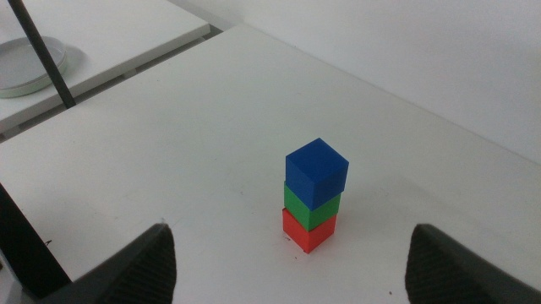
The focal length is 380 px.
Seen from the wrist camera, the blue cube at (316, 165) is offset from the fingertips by 44 millimeters right.
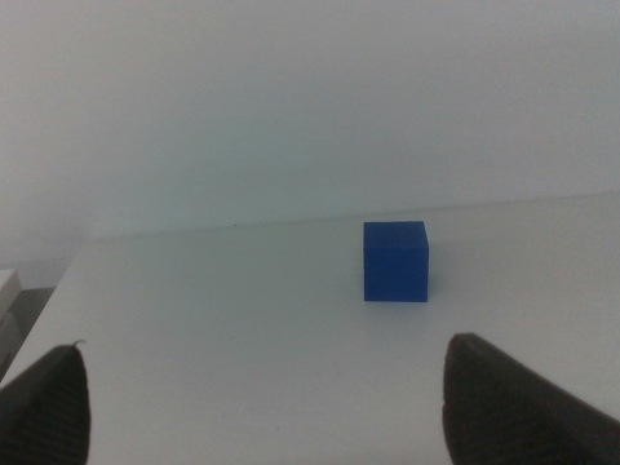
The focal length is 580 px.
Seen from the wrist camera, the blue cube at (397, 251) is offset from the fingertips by 116 millimeters right.
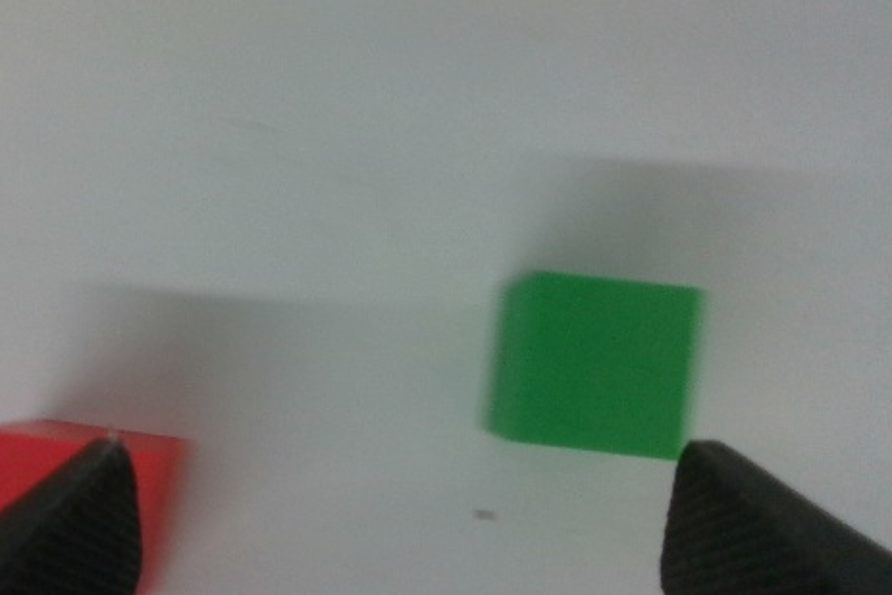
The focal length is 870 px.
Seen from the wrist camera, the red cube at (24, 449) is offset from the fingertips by 94 millimeters left.
